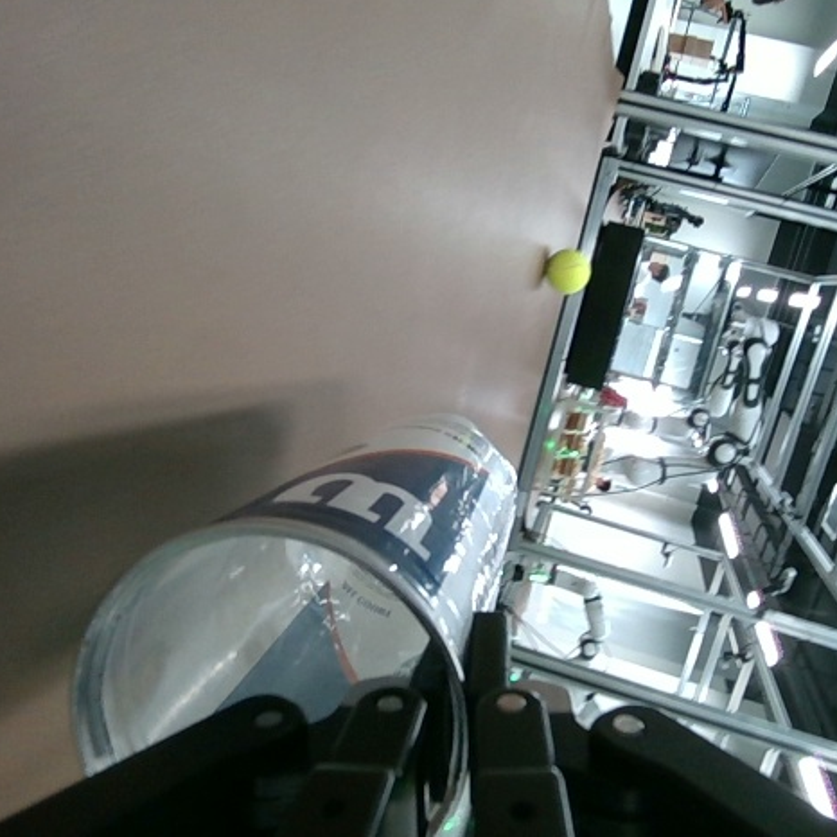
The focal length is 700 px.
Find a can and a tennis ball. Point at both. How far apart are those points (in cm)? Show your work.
Can: pixel (311, 620), depth ≈ 20.2 cm
Tennis ball: pixel (570, 270), depth ≈ 103.8 cm
Difference in the image plane ≈ 30.9 cm
Depth difference = 103.8 − 20.2 = 83.6 cm
Straight-line distance = √(difference in the image plane² + depth difference²) = √(30.9² + 83.6²) = 89.1 cm
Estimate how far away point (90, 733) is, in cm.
14.2
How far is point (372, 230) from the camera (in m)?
0.35
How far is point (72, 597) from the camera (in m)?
0.20
